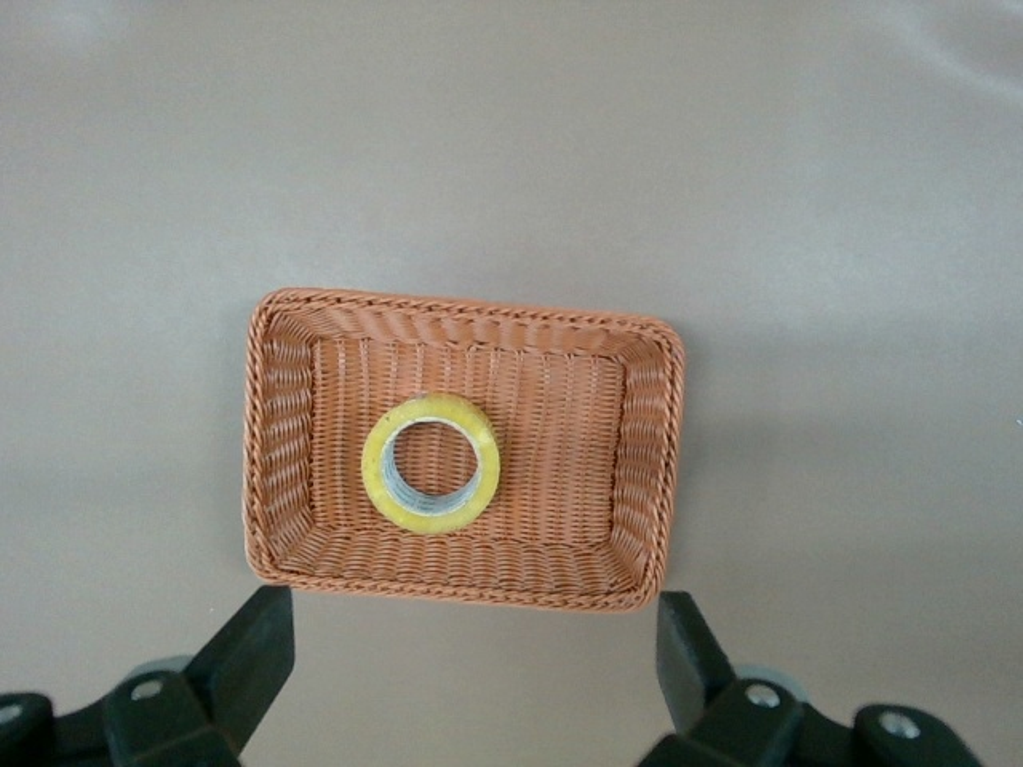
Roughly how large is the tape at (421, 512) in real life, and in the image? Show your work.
Real span ≈ 11.4 cm
Opposite edges: (430, 395), (430, 532)
Span in pixels = 532 - 395 = 137 px
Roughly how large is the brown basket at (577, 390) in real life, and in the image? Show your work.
Real span ≈ 34.5 cm
Opposite edges: (244, 434), (675, 466)
Span in pixels = sqrt((675 - 244)^2 + (466 - 434)^2) = 432 px
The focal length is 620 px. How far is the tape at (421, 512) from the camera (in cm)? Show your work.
Depth = focal length * real span / span in pixels = 620 * 11.4 / 137 = 51.6 cm
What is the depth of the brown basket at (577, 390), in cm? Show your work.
Depth = focal length * real span / span in pixels = 620 * 34.5 / 432 = 49.5 cm
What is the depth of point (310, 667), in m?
0.574
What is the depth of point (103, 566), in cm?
56.0
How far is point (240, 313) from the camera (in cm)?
53.8
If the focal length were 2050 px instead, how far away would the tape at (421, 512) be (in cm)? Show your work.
Depth = focal length * real span / span in pixels = 2050 * 11.4 / 137 = 170.6 cm
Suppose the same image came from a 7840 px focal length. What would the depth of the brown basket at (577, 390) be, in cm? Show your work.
Depth = focal length * real span / span in pixels = 7840 * 34.5 / 432 = 626.1 cm
